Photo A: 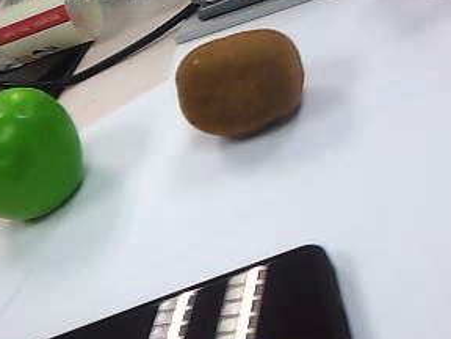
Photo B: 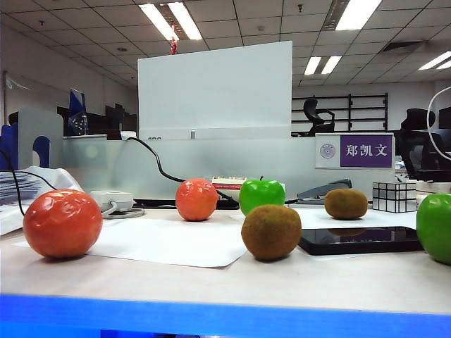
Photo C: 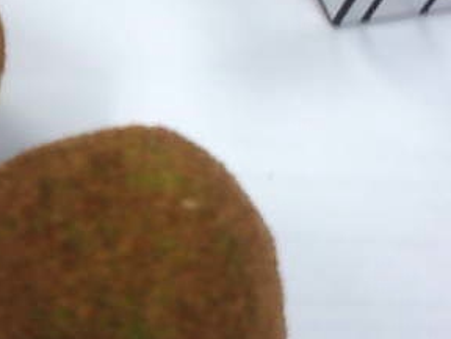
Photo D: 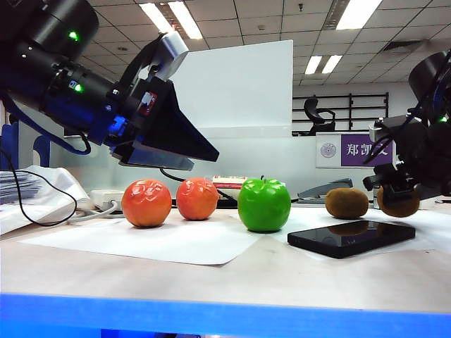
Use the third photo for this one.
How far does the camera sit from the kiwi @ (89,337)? 0.075 metres
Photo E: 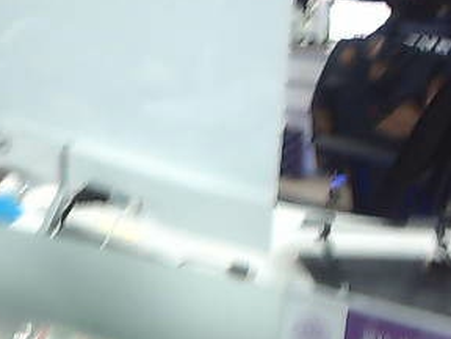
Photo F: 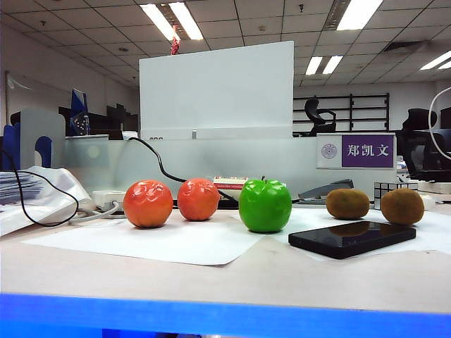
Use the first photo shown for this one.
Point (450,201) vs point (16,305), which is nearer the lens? point (450,201)
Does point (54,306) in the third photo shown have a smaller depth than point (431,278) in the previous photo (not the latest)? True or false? true
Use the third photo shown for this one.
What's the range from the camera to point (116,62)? 0.173 metres
